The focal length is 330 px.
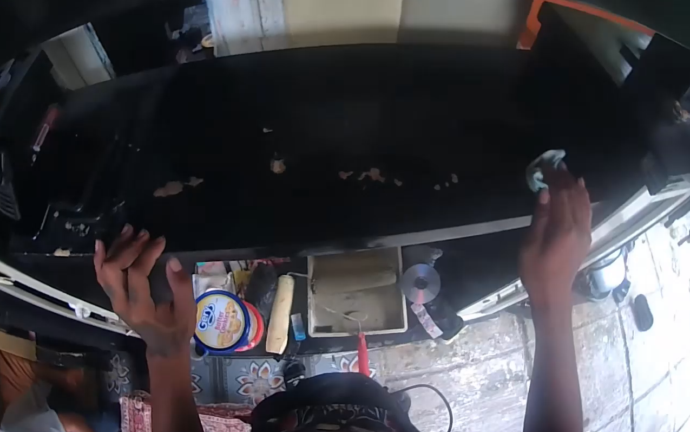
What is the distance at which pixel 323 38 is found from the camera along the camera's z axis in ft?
1.788

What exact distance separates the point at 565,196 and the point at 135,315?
1.453ft

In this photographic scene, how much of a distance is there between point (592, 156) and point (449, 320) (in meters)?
0.688

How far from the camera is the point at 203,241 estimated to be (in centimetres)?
96.2

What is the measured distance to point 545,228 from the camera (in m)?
0.298

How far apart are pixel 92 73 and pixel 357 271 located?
882 mm

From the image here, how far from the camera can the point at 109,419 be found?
33.48 inches

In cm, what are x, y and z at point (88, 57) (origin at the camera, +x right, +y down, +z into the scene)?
(-50.3, -29.8, 45.1)

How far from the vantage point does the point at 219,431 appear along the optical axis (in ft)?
2.899

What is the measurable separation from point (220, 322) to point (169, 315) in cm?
43.9

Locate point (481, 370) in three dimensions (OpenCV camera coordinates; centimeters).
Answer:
(66.3, 76.0, 140.7)

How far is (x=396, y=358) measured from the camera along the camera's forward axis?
4.706ft

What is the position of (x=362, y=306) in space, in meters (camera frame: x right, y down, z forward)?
(0.053, 0.269, 0.975)

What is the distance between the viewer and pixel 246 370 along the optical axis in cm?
137.8

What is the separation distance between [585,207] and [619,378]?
6.671 feet

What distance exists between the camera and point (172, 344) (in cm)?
29.3

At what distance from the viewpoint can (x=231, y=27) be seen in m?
0.495
